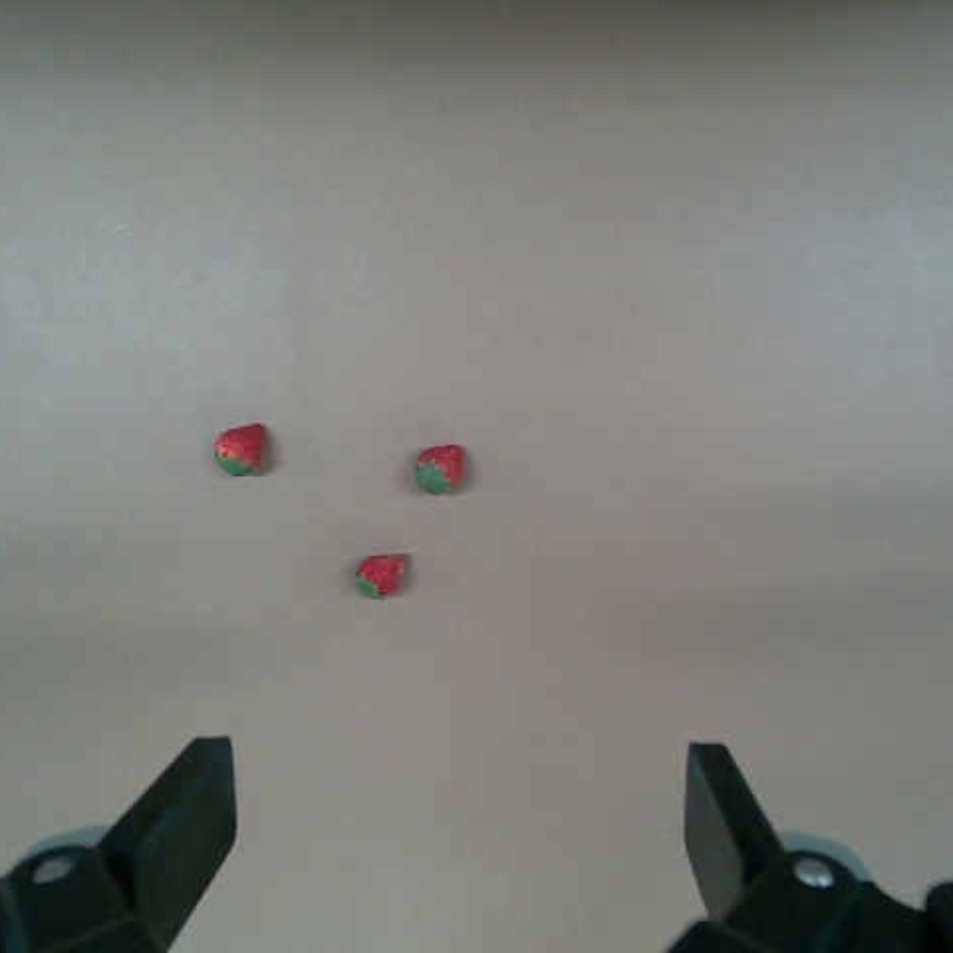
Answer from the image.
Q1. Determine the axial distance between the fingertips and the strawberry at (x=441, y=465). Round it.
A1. about 36 cm

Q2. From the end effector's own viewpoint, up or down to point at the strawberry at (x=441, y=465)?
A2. up

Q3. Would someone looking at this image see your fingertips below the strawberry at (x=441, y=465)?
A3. yes

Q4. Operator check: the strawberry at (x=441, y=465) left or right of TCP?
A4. left

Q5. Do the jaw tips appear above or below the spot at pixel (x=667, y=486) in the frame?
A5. below

